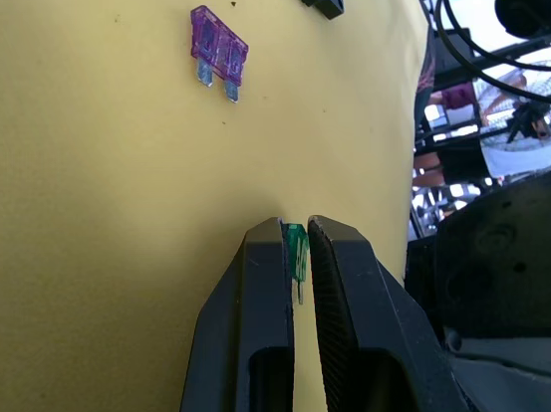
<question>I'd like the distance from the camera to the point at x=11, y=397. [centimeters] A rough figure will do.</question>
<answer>6</answer>
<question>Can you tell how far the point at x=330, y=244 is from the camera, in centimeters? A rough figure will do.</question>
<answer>8</answer>
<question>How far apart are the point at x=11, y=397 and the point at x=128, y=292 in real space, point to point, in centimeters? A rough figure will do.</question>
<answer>2</answer>
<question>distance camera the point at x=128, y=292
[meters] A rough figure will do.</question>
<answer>0.07</answer>
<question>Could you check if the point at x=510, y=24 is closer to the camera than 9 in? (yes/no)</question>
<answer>No.</answer>
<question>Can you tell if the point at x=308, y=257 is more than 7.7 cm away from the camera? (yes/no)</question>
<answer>Yes.</answer>
